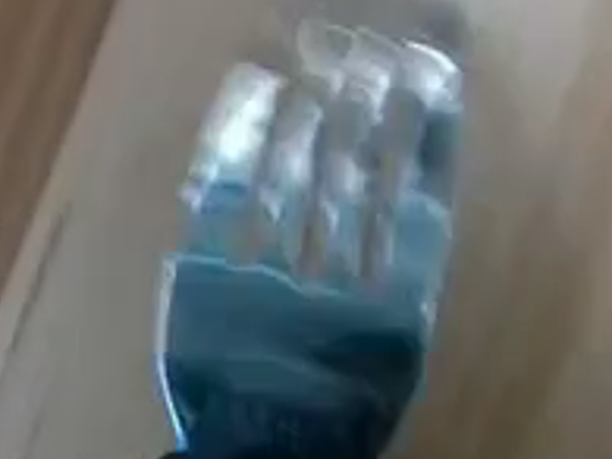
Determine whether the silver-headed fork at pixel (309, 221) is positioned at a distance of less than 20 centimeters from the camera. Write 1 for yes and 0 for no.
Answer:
1
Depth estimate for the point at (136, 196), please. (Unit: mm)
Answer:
106
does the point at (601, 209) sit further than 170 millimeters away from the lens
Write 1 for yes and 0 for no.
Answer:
0
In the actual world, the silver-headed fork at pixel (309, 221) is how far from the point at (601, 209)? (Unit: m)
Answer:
0.033
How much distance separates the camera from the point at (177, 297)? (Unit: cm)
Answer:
9.1
